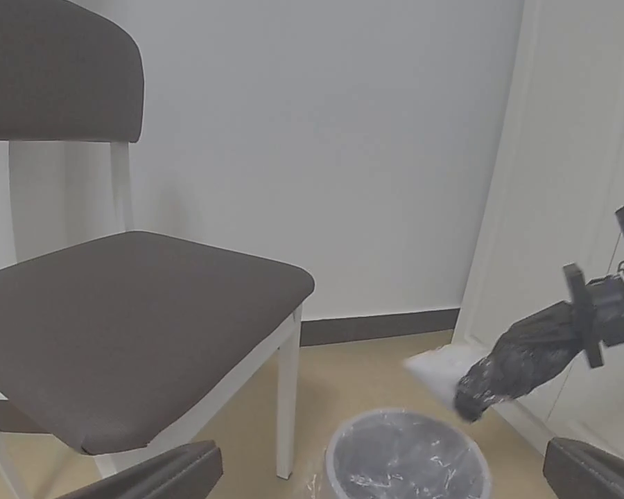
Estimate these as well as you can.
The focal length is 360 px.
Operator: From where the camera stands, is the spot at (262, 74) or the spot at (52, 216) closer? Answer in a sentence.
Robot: Between the spot at (262, 74) and the spot at (52, 216), the one that comes first in depth is the spot at (52, 216).
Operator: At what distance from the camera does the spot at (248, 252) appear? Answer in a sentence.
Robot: Relative to the camera, the spot at (248, 252) sits at a depth of 97.7 centimetres.
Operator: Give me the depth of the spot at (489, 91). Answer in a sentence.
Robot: The distance between the lens and the spot at (489, 91) is 101.1 centimetres.
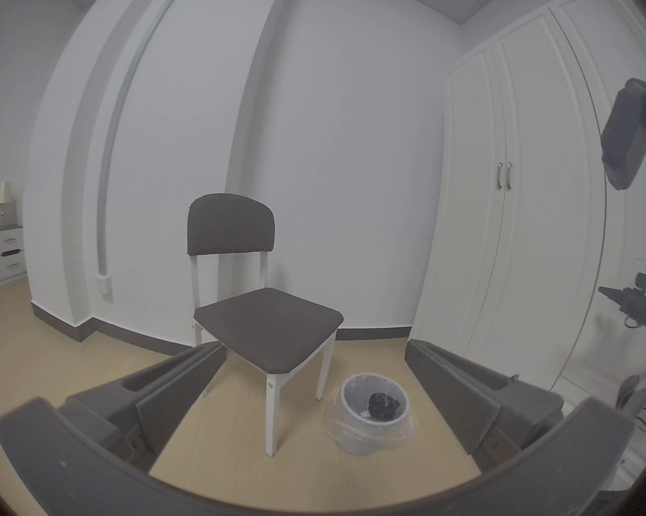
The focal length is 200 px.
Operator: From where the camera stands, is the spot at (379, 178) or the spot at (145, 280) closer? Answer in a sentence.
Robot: Between the spot at (379, 178) and the spot at (145, 280), the one that comes first in depth is the spot at (145, 280).
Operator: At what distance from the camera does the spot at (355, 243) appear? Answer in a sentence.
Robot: Relative to the camera, the spot at (355, 243) sits at a depth of 115.8 centimetres.
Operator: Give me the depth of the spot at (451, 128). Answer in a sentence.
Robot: The distance between the lens and the spot at (451, 128) is 84.9 centimetres.
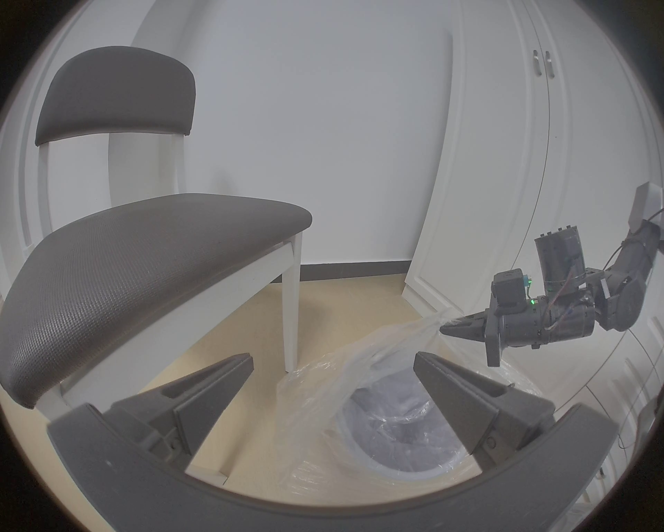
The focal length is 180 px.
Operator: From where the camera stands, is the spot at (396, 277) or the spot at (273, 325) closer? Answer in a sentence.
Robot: Between the spot at (396, 277) and the spot at (273, 325), the one that comes first in depth is the spot at (273, 325).
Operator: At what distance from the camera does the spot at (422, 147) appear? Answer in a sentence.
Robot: Relative to the camera, the spot at (422, 147) sits at a depth of 73.5 centimetres.
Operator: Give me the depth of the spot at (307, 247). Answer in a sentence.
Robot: The distance between the lens and the spot at (307, 247) is 81.5 centimetres.
